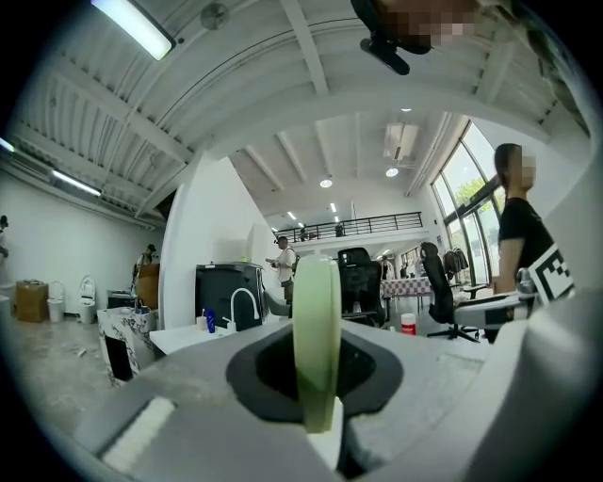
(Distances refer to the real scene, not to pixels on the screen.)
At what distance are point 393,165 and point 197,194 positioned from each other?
6976mm

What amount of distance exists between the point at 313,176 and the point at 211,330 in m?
7.132

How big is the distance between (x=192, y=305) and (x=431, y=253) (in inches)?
93.77

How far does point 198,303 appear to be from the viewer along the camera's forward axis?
44.60 inches

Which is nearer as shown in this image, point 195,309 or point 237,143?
point 195,309

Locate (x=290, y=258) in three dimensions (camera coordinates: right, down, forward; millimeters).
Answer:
(-270, 242, 2591)

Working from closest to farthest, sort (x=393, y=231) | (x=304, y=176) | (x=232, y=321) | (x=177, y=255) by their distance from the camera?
(x=232, y=321) → (x=177, y=255) → (x=393, y=231) → (x=304, y=176)

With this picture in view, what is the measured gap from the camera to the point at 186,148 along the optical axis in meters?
1.368

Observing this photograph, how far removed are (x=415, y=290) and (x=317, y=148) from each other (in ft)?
18.659

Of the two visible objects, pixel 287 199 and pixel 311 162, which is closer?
pixel 311 162

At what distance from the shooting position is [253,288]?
1.329 metres

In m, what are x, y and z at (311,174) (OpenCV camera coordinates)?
(0.291, -3.437, 6.458)

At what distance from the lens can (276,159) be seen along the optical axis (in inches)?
215.45

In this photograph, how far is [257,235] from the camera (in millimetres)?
2406

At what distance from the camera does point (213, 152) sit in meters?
1.344

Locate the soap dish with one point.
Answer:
[317,330]

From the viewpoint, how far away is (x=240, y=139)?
1254mm

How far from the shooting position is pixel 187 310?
1019mm
